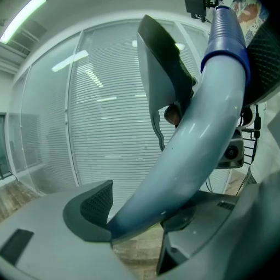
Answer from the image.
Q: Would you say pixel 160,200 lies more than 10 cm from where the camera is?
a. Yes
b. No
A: b
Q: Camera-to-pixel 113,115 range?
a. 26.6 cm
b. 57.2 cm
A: b
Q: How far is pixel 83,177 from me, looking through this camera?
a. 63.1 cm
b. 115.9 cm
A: a
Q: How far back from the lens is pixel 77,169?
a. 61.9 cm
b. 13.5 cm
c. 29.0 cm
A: a
